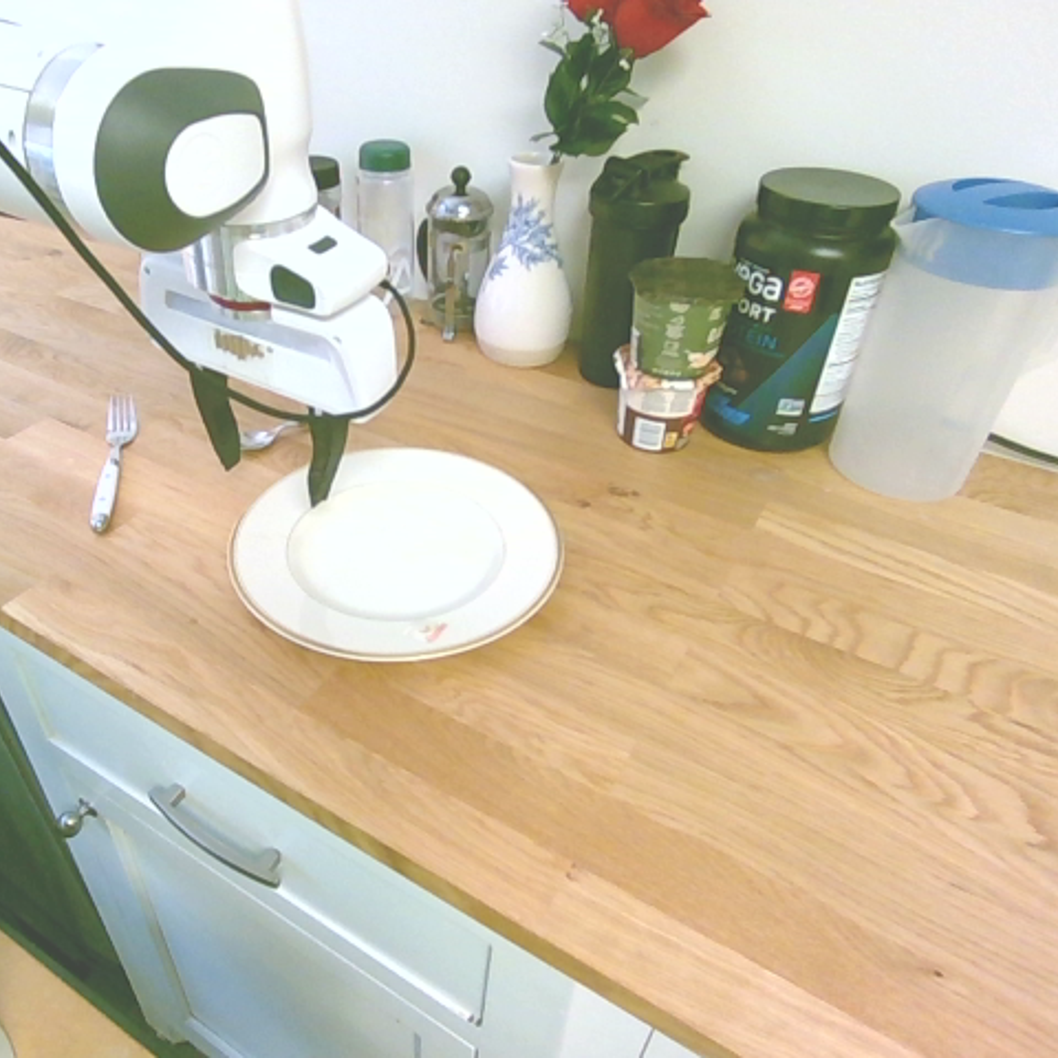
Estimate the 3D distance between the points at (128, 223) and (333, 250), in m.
0.14
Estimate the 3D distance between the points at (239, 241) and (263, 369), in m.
0.10
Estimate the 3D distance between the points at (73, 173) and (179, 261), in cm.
17.2
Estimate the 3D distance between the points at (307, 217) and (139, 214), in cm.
13.4
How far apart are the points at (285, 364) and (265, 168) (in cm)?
14.0
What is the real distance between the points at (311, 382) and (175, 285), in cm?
12.0
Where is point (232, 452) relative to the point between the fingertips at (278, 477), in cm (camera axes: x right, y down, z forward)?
-3.7, -1.9, 0.6
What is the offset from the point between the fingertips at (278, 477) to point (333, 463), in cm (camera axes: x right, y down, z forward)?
4.6, -0.7, -4.0
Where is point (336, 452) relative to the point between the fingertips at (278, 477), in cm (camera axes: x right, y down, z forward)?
4.8, -1.5, -4.6
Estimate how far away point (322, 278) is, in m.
0.50
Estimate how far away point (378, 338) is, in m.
0.54
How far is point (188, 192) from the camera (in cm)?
41.9
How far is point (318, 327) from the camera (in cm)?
53.1
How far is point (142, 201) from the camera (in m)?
0.41
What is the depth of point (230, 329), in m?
0.58
